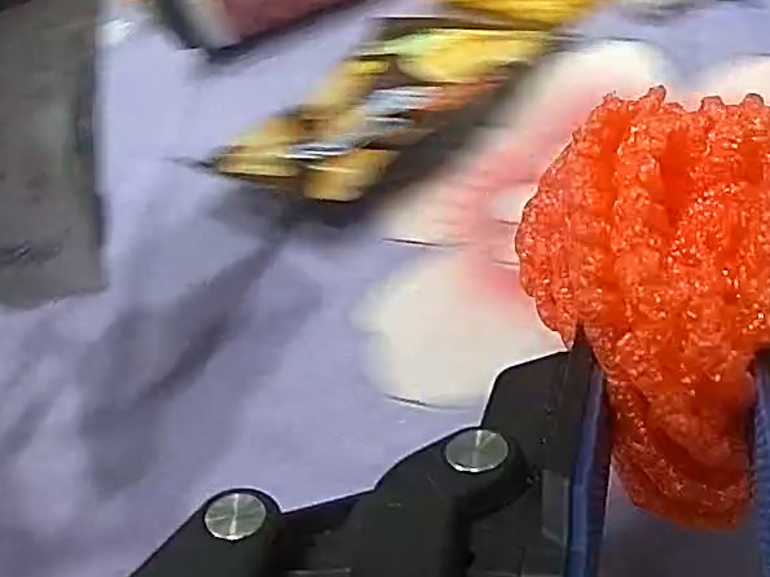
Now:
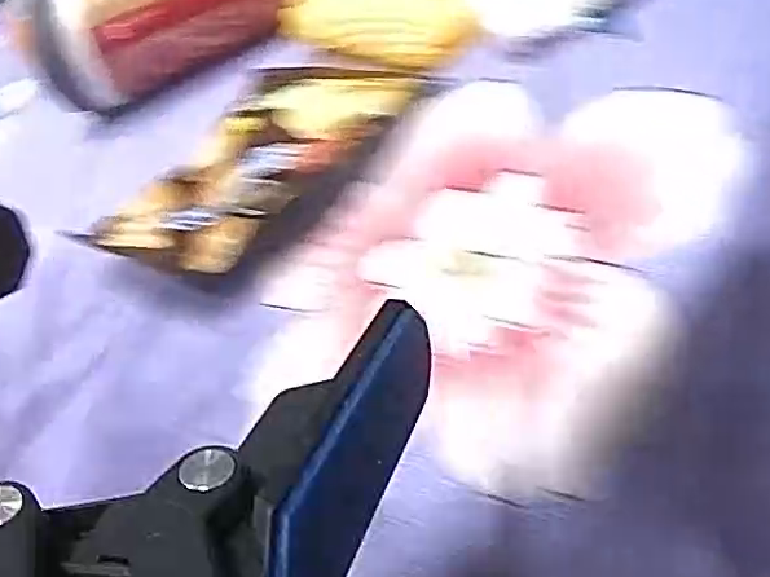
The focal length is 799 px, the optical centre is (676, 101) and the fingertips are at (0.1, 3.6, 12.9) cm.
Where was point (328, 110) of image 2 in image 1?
[455, 56]
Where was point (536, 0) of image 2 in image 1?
out of view
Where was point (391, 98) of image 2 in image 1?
[521, 48]
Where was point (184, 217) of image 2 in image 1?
[309, 149]
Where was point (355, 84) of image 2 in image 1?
[482, 34]
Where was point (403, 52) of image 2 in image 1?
[531, 7]
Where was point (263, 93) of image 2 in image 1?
[385, 40]
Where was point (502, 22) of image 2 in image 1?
out of view
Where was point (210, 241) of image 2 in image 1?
[337, 172]
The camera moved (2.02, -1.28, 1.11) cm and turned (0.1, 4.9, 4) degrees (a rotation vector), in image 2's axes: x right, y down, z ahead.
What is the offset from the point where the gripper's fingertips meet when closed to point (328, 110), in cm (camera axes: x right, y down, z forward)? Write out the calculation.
Match in image 1: (455, 56)
Lens distortion: too large to triangulate
Depth by eye ≈ 27.6 cm
Right of the camera ≈ -12.9 cm
Down from the camera ≈ 0.3 cm
Offset = (right, down, depth) - fingertips = (-12.9, 0.3, 27.6) - (0.1, 3.6, 12.9) = (-13.0, -3.3, 14.7) cm
Would the fingertips close on that exact spot? no
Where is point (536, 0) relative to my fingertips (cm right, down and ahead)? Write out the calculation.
Match in image 1: out of view, so can't triangulate
Depth by eye ≈ 29.8 cm
Right of the camera = (x - centre x) * depth / focal length = (536 - 676) * 29.8 / 799 = -5.2 cm
Down from the camera = (y - centre y) * depth / focal length = (0 - 101) * 29.8 / 799 = -3.8 cm
Offset = (right, down, depth) - fingertips = (-5.2, -3.8, 29.8) - (0.1, 3.6, 12.9) = (-5.3, -7.4, 16.9) cm
Would the fingertips close on that exact spot? no
